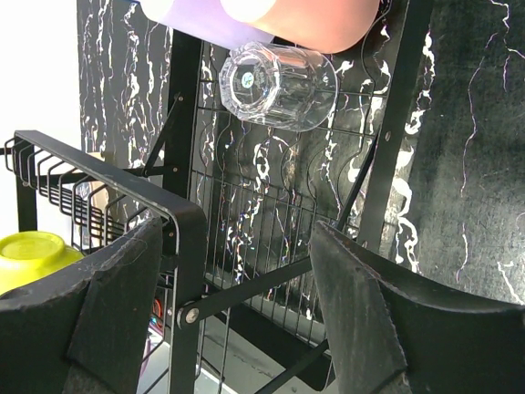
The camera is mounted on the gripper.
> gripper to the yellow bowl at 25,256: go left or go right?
left
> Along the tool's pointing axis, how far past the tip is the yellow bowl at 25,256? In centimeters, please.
5.0 centimeters
